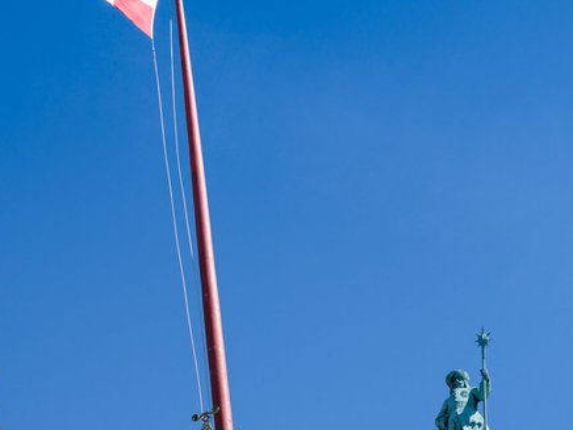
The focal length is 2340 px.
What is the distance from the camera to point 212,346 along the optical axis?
60.7 m

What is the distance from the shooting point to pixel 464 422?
1940 inches

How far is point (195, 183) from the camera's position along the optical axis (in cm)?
6553

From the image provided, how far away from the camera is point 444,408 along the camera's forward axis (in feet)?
164

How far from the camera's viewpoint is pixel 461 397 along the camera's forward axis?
1962 inches

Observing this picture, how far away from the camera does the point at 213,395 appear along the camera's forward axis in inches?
2334

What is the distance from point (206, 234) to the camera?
64.2m
